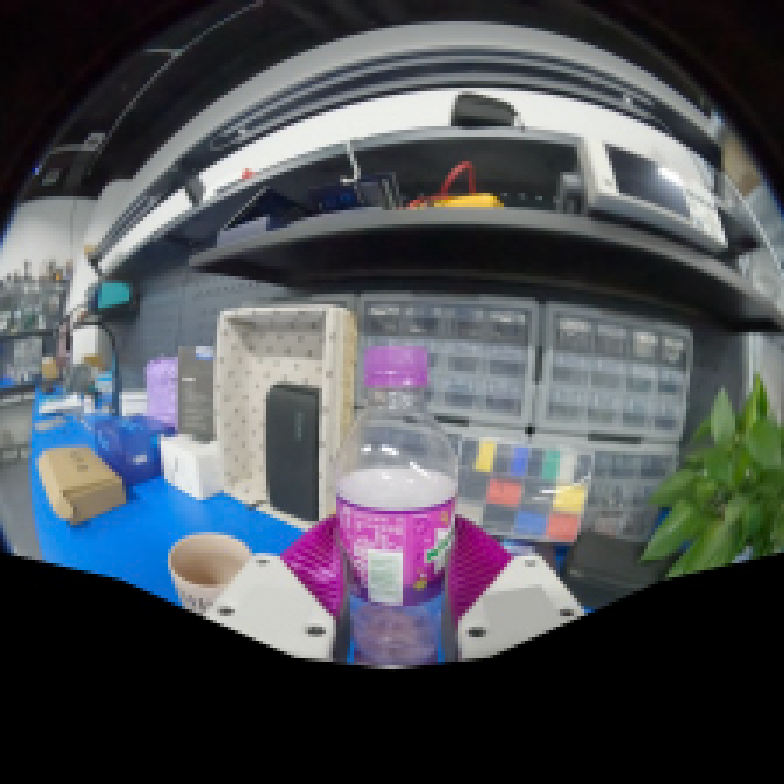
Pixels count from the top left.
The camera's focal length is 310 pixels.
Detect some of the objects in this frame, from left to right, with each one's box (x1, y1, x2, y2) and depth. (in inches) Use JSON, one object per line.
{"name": "small white box", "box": [161, 434, 224, 500], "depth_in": 18.1}
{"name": "beige paper cup", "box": [168, 532, 252, 612], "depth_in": 9.6}
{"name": "dark gray box", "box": [178, 346, 214, 441], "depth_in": 21.4}
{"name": "beige fabric storage box", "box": [214, 304, 357, 528], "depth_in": 19.4}
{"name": "black power bank", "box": [266, 385, 318, 522], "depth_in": 16.8}
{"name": "clear plastic organizer", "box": [357, 294, 539, 427], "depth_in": 16.5}
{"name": "clear plastic organizer", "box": [444, 427, 595, 546], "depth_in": 14.5}
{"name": "clear plastic organizer", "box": [536, 304, 693, 444], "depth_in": 14.1}
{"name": "clear plastic organizer", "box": [567, 438, 679, 542], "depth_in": 14.0}

